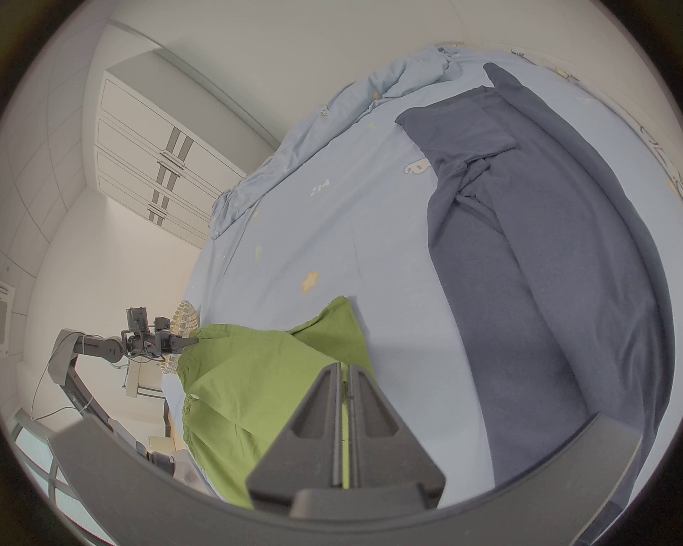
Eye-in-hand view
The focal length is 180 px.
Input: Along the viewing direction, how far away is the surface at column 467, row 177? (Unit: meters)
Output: Approximately 0.171 m.
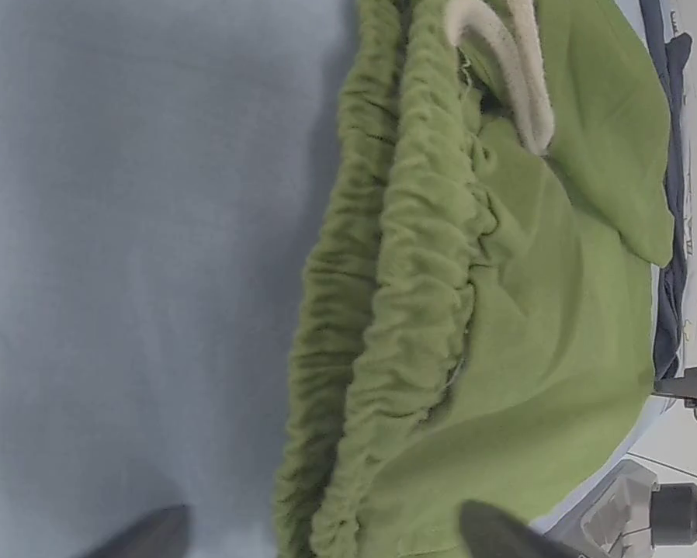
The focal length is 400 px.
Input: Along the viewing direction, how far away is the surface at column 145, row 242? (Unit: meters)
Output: Approximately 0.078 m.
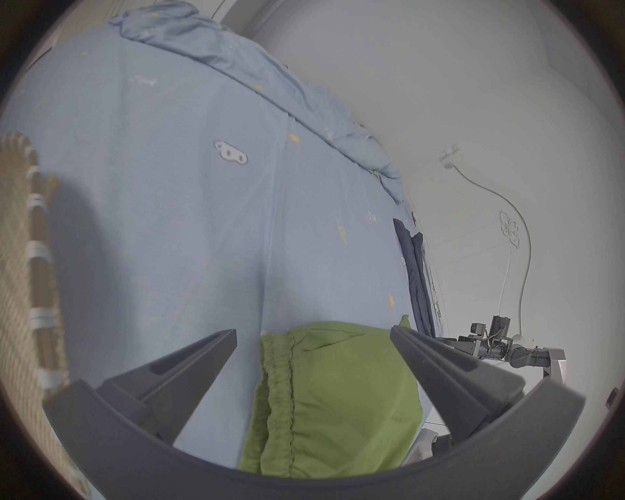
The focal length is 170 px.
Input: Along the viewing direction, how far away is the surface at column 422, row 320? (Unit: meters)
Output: Approximately 0.503 m.
